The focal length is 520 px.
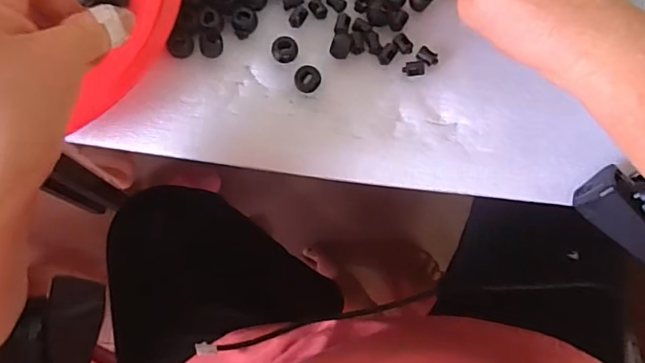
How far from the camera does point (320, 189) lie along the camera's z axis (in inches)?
43.92

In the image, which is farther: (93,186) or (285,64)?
(93,186)

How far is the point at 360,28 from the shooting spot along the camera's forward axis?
1.156 feet

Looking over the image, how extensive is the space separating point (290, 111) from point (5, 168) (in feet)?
0.574

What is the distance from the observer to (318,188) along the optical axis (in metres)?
1.115

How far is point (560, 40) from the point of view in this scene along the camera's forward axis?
0.884 feet

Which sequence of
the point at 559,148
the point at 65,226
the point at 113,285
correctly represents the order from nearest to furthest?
1. the point at 559,148
2. the point at 113,285
3. the point at 65,226

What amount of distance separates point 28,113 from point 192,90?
129mm

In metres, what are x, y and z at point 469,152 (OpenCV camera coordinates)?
(0.095, -0.019, 0.334)

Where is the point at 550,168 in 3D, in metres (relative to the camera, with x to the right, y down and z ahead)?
(0.147, -0.008, 0.332)

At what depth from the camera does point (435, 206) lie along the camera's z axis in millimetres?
1114

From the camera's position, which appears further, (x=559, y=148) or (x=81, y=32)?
(x=559, y=148)

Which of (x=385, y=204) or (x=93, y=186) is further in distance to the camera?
(x=385, y=204)

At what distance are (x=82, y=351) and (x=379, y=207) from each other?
87.1 cm

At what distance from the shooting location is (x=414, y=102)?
346 mm

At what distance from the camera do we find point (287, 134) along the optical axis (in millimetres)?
344

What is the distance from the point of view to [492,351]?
1.452 feet

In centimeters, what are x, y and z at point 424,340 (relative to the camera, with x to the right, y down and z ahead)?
(8.8, 13.9, 44.8)

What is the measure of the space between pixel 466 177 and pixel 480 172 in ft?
0.033

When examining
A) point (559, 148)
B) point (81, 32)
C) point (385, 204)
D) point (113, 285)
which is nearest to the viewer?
point (81, 32)

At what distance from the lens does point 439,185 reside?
1.079 feet

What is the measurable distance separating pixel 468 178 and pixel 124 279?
430 mm

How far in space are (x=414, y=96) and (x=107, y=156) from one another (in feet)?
1.891
